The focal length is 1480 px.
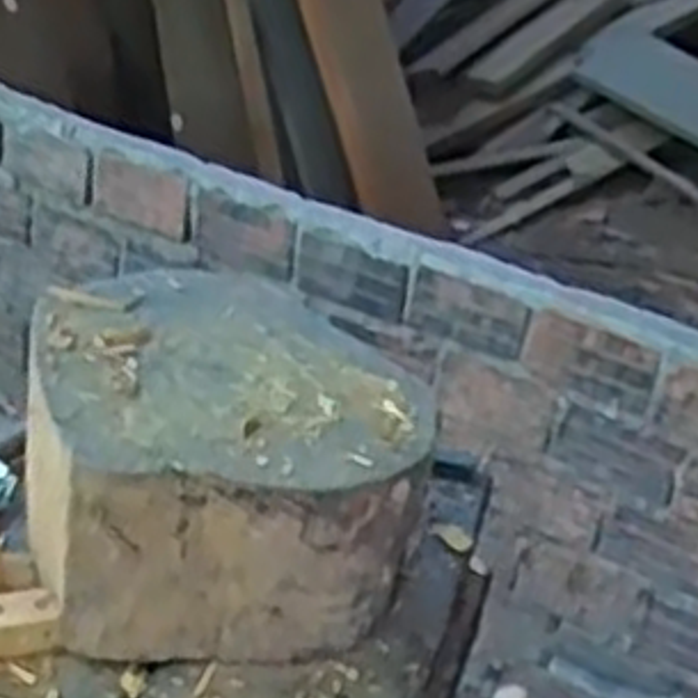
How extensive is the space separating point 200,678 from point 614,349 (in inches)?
33.55

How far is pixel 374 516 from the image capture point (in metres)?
1.303

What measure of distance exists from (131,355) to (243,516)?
240 mm

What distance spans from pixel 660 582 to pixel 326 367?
2.662ft

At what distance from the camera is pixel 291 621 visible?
131.6 cm

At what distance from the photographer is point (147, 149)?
7.389 ft

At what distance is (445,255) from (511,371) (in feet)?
0.603

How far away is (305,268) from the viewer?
86.41 inches

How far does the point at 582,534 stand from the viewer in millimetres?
2092

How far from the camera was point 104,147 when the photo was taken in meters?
2.303

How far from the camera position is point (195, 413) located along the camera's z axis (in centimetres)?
132.0

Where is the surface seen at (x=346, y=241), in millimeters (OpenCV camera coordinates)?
(-5, -153, 2154)

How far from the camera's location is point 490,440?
83.14 inches

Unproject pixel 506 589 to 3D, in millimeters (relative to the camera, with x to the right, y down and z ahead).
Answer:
(231, 352, 2177)

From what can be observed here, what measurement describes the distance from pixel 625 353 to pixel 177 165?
2.446ft

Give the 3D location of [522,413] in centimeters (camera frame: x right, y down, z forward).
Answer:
(23.9, 9.0, 207.5)

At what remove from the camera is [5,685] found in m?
1.298

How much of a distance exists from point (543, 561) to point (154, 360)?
910 millimetres
